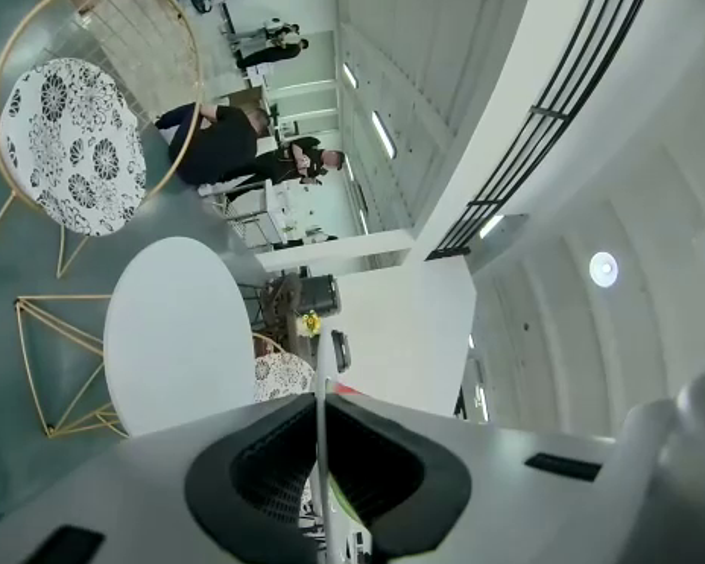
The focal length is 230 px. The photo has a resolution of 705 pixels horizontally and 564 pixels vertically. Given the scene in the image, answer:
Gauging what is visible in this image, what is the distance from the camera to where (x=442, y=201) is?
2.538m

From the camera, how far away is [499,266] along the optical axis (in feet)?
16.838

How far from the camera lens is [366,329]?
3623 millimetres

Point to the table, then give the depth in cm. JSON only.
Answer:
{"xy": [180, 339], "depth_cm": 33.8}

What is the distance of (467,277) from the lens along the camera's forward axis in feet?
13.677

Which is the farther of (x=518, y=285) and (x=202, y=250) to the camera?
(x=518, y=285)

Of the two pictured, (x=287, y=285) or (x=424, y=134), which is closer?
(x=287, y=285)

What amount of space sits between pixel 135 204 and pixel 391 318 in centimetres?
362.0

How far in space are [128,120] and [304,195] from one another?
579.6 cm

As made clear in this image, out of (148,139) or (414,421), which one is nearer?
(414,421)

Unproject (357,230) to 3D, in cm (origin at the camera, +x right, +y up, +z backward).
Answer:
(14.6, 128.1, -563.4)

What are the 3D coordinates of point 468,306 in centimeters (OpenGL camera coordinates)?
(207.5, -42.5, -395.0)

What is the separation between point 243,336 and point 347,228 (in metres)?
5.226

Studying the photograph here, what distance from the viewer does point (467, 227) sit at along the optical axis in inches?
143.77

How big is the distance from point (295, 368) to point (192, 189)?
151.3 cm

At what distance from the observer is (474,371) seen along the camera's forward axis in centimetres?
590.3

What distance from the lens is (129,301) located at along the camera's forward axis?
23.2 centimetres

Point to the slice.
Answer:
(322,482)

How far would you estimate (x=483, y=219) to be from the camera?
3.516 meters
